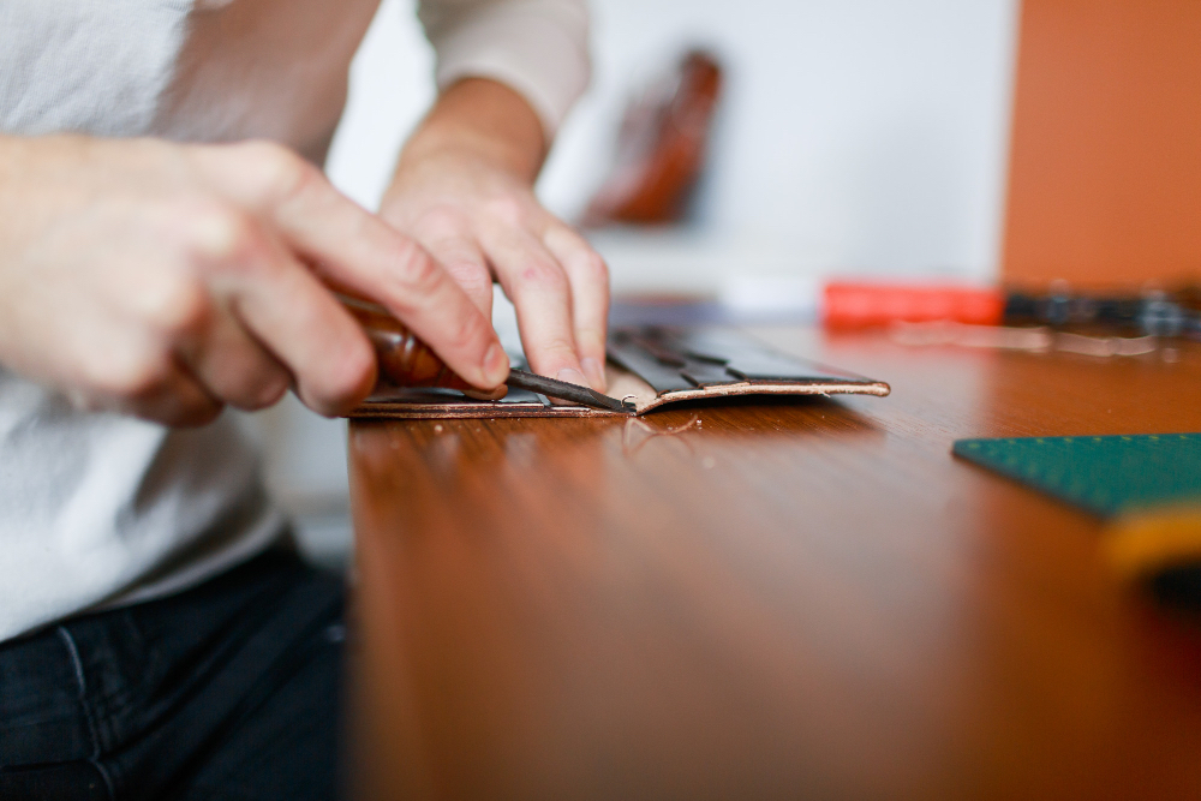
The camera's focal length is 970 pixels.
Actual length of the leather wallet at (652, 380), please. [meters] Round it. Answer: 0.20
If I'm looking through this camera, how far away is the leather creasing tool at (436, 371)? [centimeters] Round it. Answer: 33
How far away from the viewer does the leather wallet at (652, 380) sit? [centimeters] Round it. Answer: 36
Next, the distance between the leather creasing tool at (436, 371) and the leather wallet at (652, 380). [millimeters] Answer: 82
